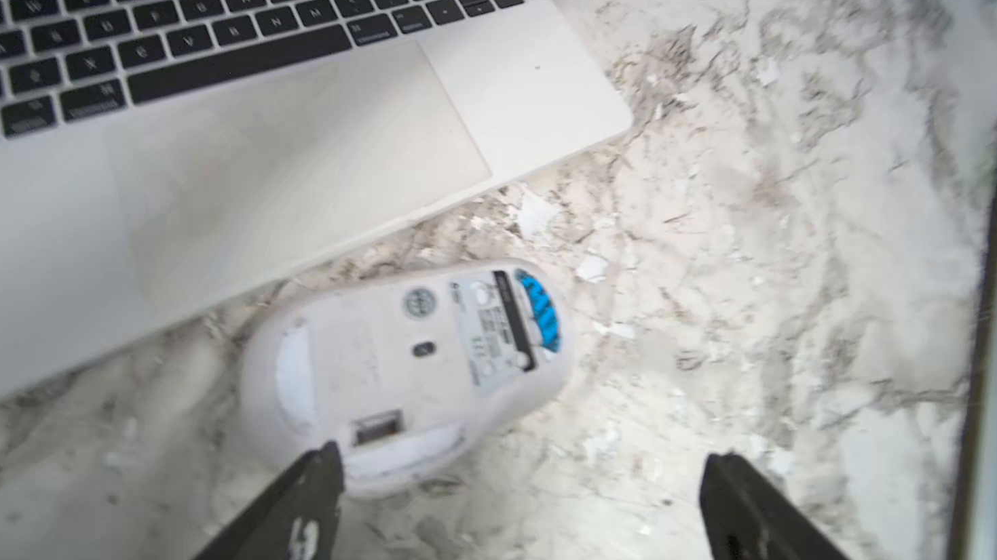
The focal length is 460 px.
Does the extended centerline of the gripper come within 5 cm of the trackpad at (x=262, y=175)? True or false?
false
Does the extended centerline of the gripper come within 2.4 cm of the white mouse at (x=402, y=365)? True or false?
false
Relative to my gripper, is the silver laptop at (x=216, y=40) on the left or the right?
Hmm, left.
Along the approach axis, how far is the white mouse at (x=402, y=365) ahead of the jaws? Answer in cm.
4.6 cm along the approach axis.
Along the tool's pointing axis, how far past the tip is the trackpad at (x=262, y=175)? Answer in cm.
Looks like 11.5 cm.
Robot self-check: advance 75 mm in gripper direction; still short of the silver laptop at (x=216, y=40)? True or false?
true
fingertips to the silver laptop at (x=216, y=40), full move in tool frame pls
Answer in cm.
Go 14.1 cm to the left, 6.1 cm up and 16.3 cm forward.
